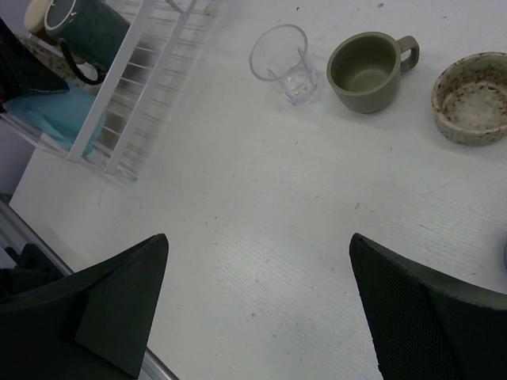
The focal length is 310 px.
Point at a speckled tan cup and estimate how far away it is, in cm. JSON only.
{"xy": [469, 94], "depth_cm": 28.0}
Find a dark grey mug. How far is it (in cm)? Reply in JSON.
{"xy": [89, 31], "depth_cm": 42.2}
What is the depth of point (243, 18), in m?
0.439
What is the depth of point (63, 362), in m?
0.071
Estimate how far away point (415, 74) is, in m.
0.312
